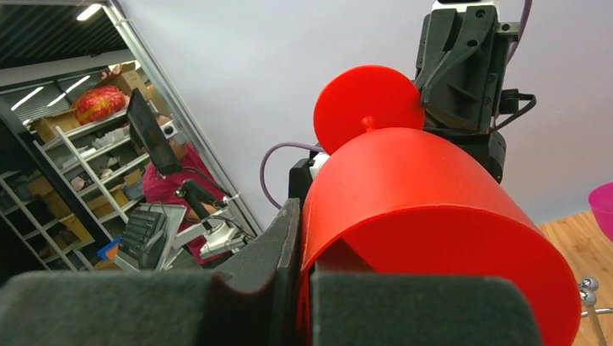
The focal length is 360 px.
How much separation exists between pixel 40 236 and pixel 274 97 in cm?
452.3

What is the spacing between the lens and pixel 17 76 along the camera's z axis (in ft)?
13.66

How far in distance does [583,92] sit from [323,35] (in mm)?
560

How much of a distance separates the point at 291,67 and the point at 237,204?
41.1cm

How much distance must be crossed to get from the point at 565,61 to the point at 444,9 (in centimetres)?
57.9

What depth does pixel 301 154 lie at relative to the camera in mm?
929

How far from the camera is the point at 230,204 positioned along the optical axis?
1031mm

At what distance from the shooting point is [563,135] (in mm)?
756

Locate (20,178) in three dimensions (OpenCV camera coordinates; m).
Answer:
(-3.162, 0.061, 4.123)

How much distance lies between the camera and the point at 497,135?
38.9 centimetres

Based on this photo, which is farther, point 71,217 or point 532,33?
point 71,217

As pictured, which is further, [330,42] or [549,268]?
[330,42]

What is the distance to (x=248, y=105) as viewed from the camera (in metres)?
0.91

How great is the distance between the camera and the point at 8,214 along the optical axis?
4.11 metres

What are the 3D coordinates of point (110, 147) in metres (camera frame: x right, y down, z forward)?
(-2.298, -0.302, 4.339)

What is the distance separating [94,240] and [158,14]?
4.14m

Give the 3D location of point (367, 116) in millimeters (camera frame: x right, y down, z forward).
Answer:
(40, -37, 235)

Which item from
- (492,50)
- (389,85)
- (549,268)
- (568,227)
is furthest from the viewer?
(568,227)

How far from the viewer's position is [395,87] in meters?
0.23

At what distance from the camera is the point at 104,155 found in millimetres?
4362

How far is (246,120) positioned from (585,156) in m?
0.79

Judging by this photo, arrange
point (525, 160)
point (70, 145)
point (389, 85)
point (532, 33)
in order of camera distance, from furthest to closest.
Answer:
point (70, 145) > point (525, 160) > point (532, 33) > point (389, 85)

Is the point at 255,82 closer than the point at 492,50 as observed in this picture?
No
